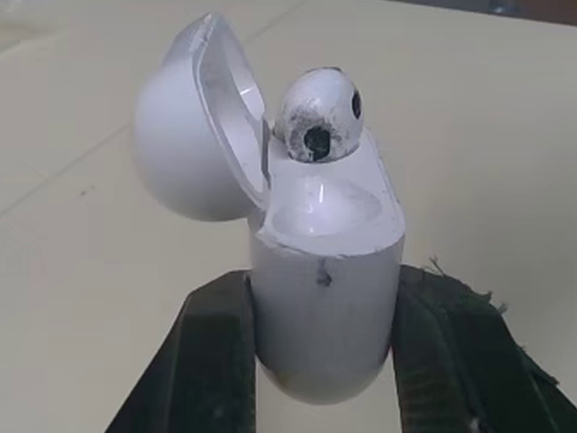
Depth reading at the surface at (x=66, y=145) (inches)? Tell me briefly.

Estimated at 14.6 in.

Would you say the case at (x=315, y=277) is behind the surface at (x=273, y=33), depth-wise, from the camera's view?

Nope

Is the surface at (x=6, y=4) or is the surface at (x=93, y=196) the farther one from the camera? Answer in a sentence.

My answer is the surface at (x=6, y=4).

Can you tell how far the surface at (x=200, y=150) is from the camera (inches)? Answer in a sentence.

I'd say 3.2 in.

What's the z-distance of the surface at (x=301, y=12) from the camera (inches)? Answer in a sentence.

It's roughly 22.7 in from the lens.

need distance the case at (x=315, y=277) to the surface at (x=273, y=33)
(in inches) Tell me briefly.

Roughly 18.7 in.

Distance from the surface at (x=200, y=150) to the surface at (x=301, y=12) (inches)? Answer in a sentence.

That's roughly 20.6 in.

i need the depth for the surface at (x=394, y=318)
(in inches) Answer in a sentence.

I'd estimate 3.5 in.

